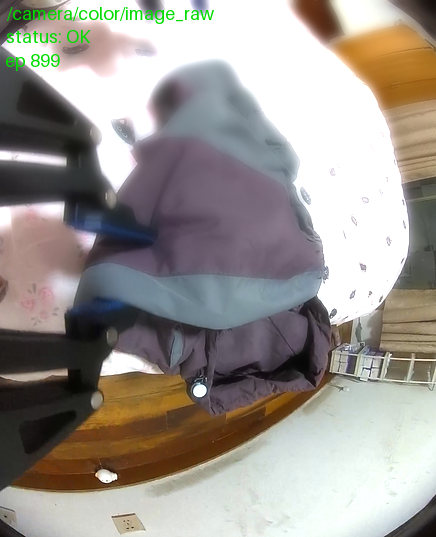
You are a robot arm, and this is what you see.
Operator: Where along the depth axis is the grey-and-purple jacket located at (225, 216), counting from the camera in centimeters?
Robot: ~11.5 cm
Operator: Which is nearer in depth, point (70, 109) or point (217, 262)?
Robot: point (70, 109)
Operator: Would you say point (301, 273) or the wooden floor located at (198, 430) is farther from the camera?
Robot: the wooden floor located at (198, 430)
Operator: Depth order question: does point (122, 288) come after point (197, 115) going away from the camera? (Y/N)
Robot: N
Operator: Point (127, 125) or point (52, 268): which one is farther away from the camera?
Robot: point (127, 125)
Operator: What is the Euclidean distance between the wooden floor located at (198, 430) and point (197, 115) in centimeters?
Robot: ~101.3 cm
